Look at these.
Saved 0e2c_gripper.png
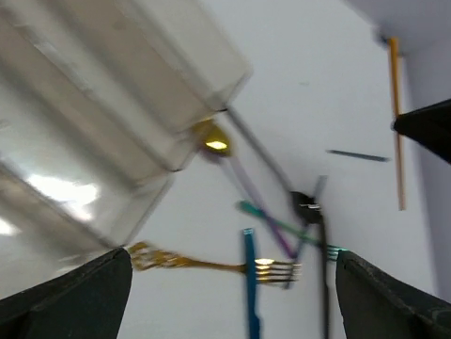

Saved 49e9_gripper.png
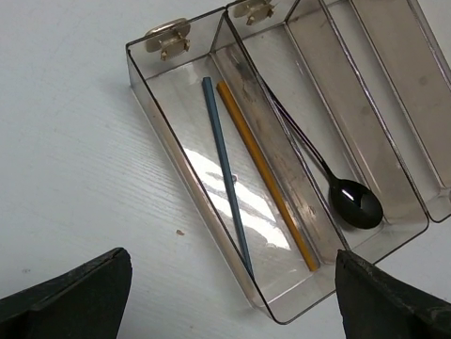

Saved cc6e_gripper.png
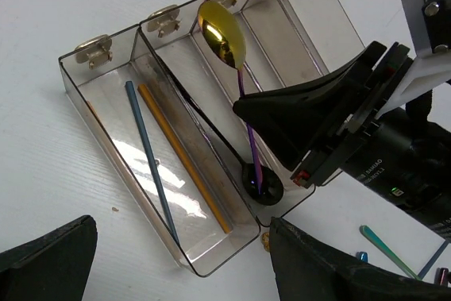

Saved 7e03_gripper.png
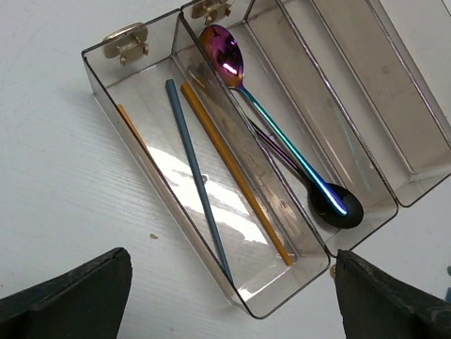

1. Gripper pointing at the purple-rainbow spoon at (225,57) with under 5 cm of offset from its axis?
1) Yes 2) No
1
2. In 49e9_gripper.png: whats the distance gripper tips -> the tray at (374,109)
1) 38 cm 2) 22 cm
2
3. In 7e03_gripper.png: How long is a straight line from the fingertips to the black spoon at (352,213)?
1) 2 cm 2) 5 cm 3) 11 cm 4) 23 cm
4
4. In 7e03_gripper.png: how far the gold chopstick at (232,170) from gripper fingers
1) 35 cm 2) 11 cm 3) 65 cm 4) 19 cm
4
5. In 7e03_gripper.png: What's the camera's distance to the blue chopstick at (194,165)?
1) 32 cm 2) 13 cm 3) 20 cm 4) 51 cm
1
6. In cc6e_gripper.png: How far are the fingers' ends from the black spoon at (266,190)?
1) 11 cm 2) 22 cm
2
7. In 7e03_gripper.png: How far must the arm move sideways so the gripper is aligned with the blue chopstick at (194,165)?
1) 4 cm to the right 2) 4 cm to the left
2
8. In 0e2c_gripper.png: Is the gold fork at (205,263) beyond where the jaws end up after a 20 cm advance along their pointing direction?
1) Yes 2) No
2
